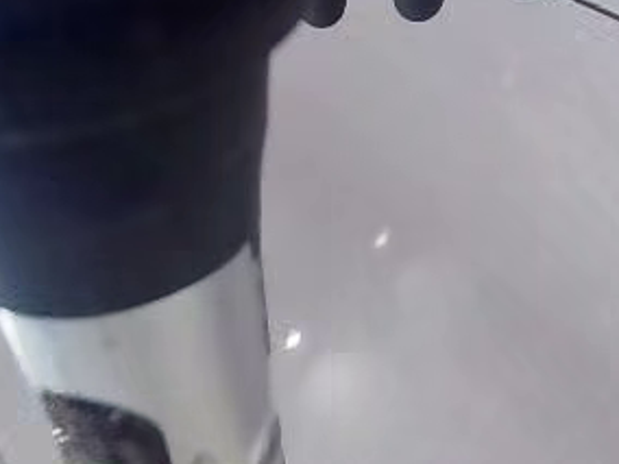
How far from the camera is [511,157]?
729 mm

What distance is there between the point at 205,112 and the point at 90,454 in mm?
48

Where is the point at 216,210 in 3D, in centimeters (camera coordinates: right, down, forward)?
(-0.9, -0.2, 6.6)

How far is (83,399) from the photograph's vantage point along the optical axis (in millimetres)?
77

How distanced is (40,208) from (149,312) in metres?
0.017

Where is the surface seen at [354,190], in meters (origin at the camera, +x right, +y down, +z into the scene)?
(0.062, -0.061, 0.927)

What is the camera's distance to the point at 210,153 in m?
0.061

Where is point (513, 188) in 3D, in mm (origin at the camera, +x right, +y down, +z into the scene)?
(238, -53, 766)

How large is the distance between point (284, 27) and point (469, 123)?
0.698 meters

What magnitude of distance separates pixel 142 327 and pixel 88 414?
17 millimetres

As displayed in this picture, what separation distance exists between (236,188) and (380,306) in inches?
34.44

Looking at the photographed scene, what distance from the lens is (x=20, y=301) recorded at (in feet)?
0.206

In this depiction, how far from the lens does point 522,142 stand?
2.291ft

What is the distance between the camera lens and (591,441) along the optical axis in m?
0.856

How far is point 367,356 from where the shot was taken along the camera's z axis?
0.923 meters

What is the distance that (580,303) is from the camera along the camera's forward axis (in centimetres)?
80.5

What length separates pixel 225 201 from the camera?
0.066 m
